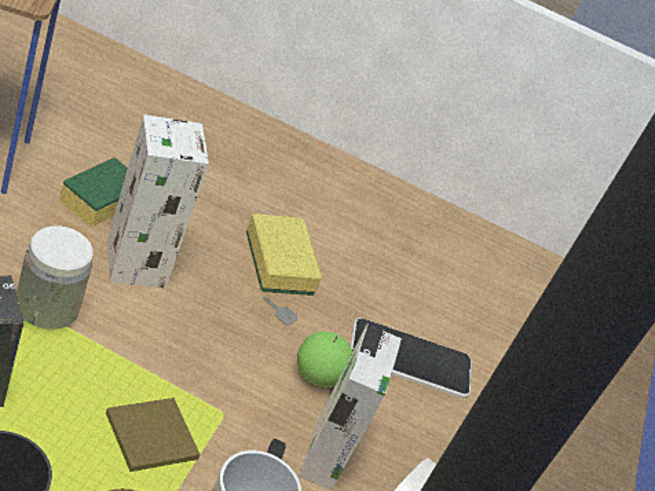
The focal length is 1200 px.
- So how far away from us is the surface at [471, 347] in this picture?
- 5.0 ft
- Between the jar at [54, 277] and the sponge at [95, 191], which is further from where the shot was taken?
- the sponge
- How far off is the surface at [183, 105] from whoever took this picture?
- 5.6 ft
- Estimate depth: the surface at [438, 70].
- 5.4 ft
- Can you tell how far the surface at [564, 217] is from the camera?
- 5.6 ft
